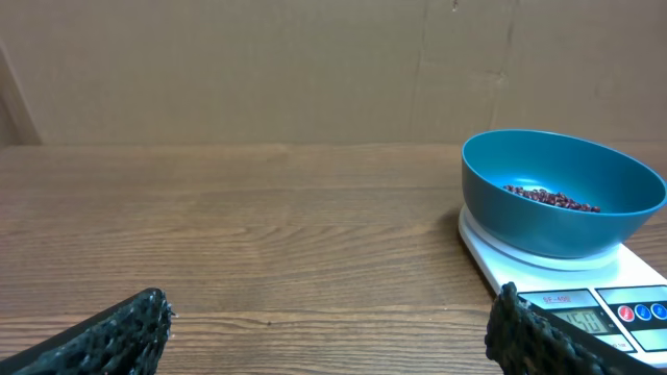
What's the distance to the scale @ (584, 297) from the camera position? Roughly 27.8cm.
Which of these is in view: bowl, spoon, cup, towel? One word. Bowl
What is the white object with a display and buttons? It is a digital scale.
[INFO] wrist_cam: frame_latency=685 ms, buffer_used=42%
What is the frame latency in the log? The frame latency is 685 ms.
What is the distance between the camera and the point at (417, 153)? Roughly 56.5cm.
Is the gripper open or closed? The gripper is open.
